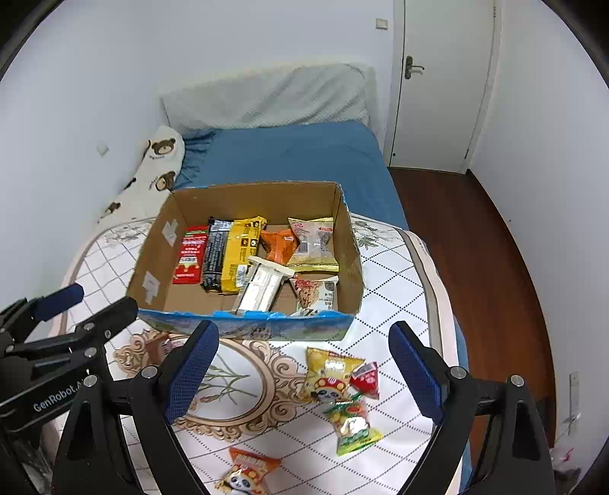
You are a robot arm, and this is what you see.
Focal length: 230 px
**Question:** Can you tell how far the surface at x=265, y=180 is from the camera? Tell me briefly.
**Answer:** About 1.11 m from the camera.

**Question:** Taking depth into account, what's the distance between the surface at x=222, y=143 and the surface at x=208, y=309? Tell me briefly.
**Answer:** Roughly 1.36 m.

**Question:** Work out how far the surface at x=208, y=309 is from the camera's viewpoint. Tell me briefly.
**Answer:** 0.38 m.

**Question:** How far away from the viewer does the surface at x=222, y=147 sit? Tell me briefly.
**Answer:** Approximately 1.34 m.

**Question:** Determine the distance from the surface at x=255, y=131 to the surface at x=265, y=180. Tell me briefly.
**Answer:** Looks like 0.60 m.

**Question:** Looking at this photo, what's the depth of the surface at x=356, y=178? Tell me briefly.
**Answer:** I'd estimate 1.07 m.

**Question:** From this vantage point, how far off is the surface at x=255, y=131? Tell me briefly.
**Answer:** The surface at x=255, y=131 sits about 1.43 m away.

